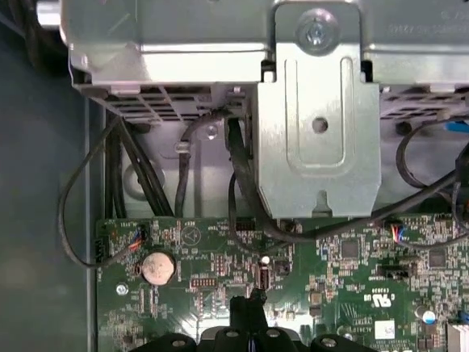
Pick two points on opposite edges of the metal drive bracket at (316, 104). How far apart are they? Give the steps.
Real size ≈ 4.8 cm
Endpoints: (257, 105), (379, 103)
Apparent size = sqrt((379 - 257)^2 + (105 - 103)^2) = 122 px
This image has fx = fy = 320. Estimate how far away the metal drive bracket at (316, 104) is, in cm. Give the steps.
Depth = focal length * real size / apparent size = 320 * 4.8 / 122 = 12.6 cm
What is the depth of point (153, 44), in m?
0.124
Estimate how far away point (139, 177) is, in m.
0.213
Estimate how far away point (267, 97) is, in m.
0.126
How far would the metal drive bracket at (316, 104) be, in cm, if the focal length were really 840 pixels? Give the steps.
Depth = focal length * real size / apparent size = 840 * 4.8 / 122 = 33.0 cm
